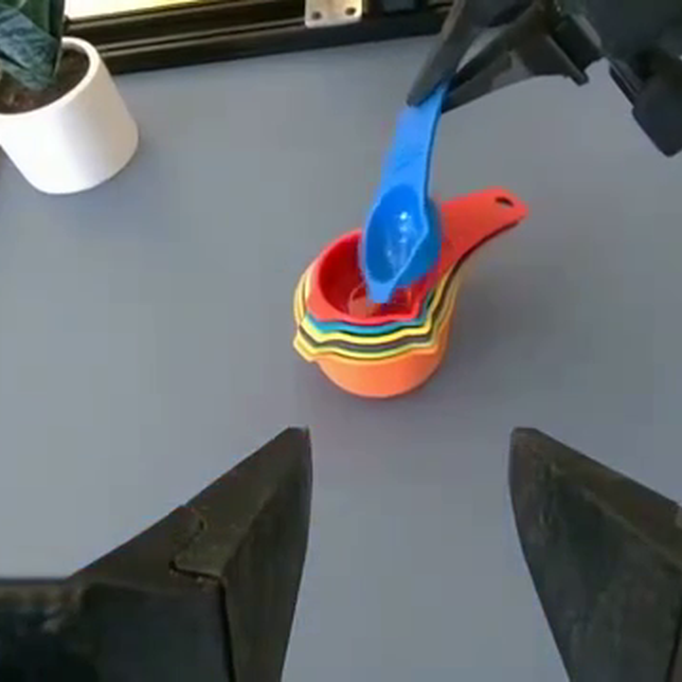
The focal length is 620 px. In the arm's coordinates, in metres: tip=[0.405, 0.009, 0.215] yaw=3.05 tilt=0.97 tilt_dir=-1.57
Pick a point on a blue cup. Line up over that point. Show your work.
Blue cup: at (396, 226)
Going straight down, the gripper lands at: (438, 650)
Gap right in the image ~ -0.006 m
Gap up in the image ~ 0.174 m
Image right, in the arm's axes = (cos(yaw), sin(yaw)) = (cos(3.05), sin(3.05)) = (-0.996, 0.091)
Image up, in the arm's axes = (-sin(yaw), cos(yaw)) = (-0.091, -0.996)
Move = gap right * image right + gap up * image up = -0.006 * (-0.996, 0.091) + 0.174 * (-0.091, -0.996) = (-0.010, -0.174) m
Goal = tip + move = (0.405, 0.009) + (-0.010, -0.174) = (0.395, -0.165) m
Length of the move = sqrt((-0.010)**2 + (-0.174)**2) = 0.174 m
Already lined up (within 0.02 m)? 0.174 >= 0.02, so no
